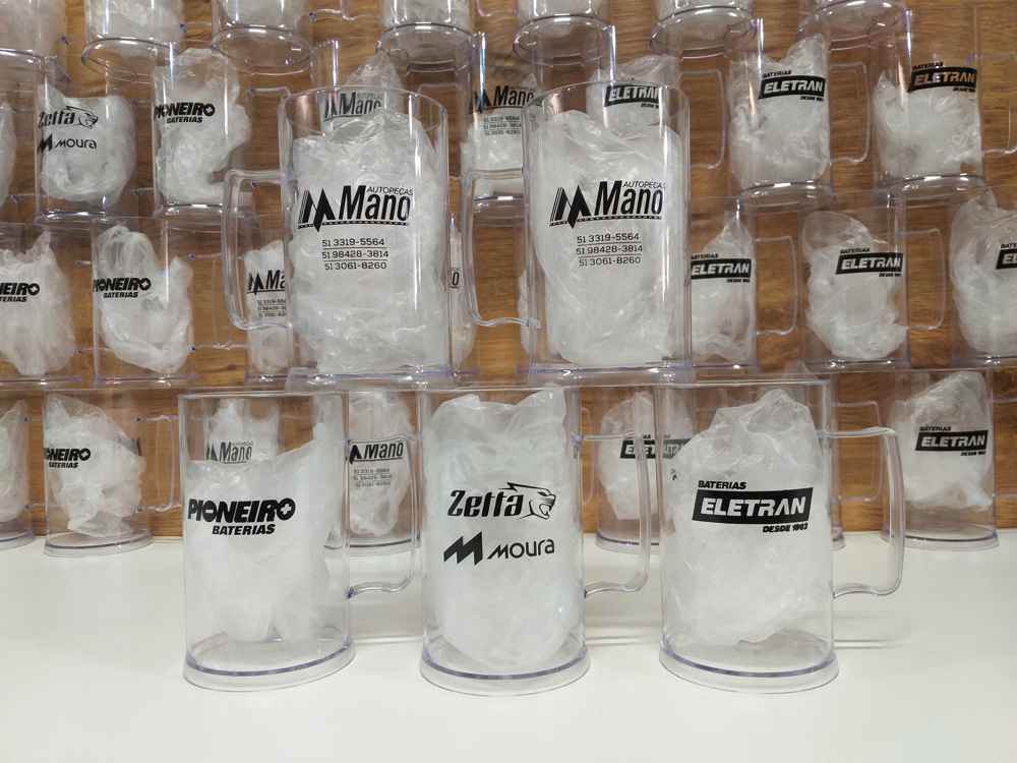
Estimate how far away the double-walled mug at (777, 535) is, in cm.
41.4
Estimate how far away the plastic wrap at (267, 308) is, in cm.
71.7
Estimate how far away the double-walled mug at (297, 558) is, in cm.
41.8
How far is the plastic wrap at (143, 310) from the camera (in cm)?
70.7
